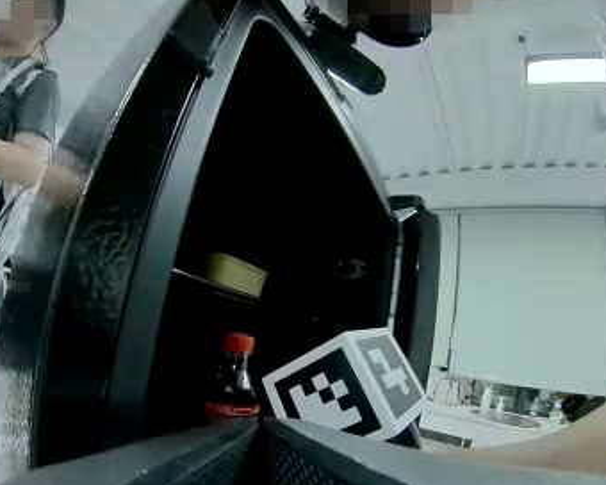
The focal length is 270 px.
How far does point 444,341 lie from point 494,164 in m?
2.18

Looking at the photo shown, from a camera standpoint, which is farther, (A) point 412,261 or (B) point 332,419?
(A) point 412,261

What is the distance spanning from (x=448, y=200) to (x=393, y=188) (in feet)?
2.48

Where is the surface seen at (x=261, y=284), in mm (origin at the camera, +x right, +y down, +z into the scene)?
(-56, 57, 359)

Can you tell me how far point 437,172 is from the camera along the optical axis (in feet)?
11.04

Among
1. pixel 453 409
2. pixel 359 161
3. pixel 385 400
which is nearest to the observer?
pixel 385 400

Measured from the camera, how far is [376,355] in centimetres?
15.9

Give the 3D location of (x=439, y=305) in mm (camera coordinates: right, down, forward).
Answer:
(1697, 737, 3141)

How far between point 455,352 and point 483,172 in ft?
7.29

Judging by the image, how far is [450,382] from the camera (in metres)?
2.54

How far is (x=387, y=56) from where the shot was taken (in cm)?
189.1

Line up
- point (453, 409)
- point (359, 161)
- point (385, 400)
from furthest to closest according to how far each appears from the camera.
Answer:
point (453, 409), point (359, 161), point (385, 400)

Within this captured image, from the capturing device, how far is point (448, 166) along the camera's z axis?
10.541ft

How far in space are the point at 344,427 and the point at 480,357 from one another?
346.7cm

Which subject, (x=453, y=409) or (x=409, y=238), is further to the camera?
(x=453, y=409)

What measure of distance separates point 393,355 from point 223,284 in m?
0.21

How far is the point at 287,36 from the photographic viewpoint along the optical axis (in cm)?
16.5

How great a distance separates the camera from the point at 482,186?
315.0 centimetres

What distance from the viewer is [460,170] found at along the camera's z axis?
322.5 centimetres

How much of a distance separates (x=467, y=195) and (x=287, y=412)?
3.79 m

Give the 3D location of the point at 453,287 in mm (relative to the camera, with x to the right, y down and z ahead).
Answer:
(1865, 513, 3133)

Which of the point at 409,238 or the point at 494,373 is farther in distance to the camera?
the point at 494,373

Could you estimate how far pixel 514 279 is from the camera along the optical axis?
281.5 cm
